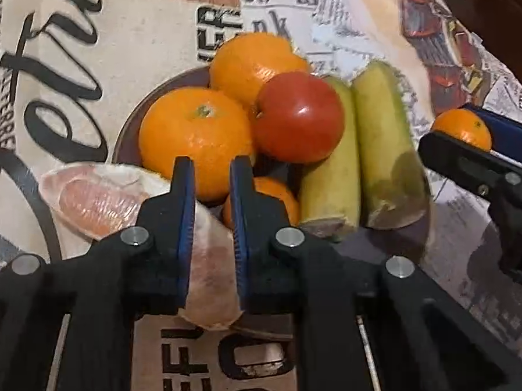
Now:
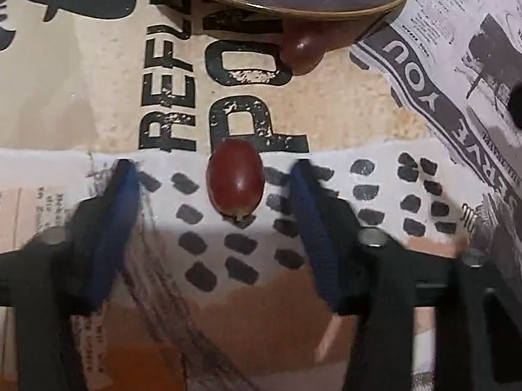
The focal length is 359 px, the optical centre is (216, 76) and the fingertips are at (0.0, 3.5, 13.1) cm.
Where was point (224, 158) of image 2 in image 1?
out of view
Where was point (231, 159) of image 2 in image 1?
out of view
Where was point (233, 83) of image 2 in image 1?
[244, 377]
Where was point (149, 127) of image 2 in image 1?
out of view
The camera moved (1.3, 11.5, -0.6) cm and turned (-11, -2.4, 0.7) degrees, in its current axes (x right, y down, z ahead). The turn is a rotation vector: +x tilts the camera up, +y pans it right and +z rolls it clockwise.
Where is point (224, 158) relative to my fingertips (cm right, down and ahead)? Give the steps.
Same point in image 1: out of view, so can't triangulate
Depth ≈ 12.4 cm
Right of the camera = (x - centre x) * depth / focal length = (224 - 216) * 12.4 / 359 = 0.3 cm
Down from the camera = (y - centre y) * depth / focal length = (158 - 76) * 12.4 / 359 = 2.8 cm
From the fingertips = (right, down, depth) - fingertips = (0.3, 2.8, 12.4) - (0.0, 3.5, 13.1) = (0.3, -0.7, -0.7) cm
Would the fingertips close on that exact spot? yes
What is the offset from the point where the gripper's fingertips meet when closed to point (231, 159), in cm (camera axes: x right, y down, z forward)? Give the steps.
Same point in image 1: out of view, so can't triangulate
Depth ≈ 12.3 cm
Right of the camera = (x - centre x) * depth / focal length = (231 - 216) * 12.3 / 359 = 0.5 cm
Down from the camera = (y - centre y) * depth / focal length = (159 - 76) * 12.3 / 359 = 2.8 cm
From the fingertips = (right, down, depth) - fingertips = (0.5, 2.8, 12.3) - (0.0, 3.5, 13.1) = (0.5, -0.7, -0.8) cm
Would the fingertips close on that exact spot? yes
